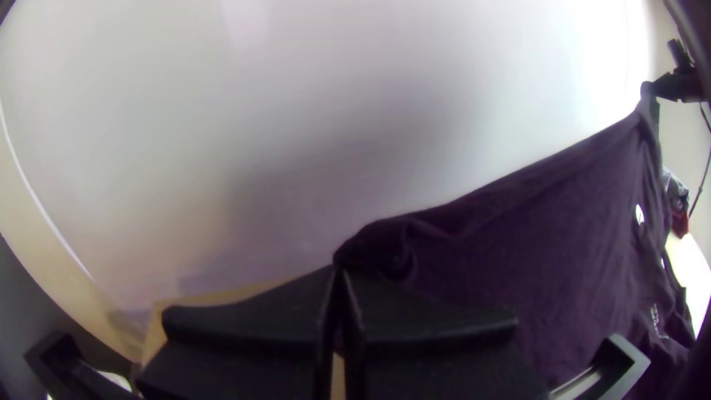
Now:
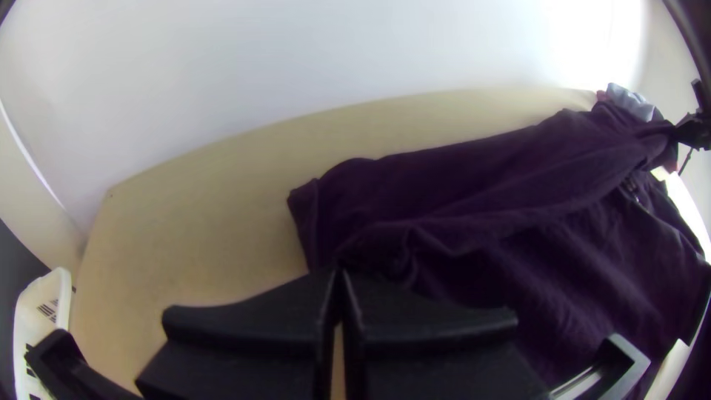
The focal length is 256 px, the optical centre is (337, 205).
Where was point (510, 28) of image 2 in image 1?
[540, 120]
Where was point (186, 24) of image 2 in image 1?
[223, 150]
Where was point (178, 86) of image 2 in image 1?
[219, 209]
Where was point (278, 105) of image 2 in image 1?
[322, 230]
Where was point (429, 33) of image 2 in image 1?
[466, 147]
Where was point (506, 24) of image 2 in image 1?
[537, 117]
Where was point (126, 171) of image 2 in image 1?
[167, 272]
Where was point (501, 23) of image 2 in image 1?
[533, 117]
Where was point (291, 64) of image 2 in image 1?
[334, 194]
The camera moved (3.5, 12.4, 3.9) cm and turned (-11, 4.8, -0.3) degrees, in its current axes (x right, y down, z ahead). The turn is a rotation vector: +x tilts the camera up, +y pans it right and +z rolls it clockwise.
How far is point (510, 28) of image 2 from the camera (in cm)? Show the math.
In image 1: (540, 120)
Lens distortion: too large to triangulate
Depth by eye: about 35.5 cm
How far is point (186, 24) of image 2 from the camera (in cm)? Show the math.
In image 1: (223, 150)
Lens distortion: too large to triangulate
Depth by eye: about 25.0 cm
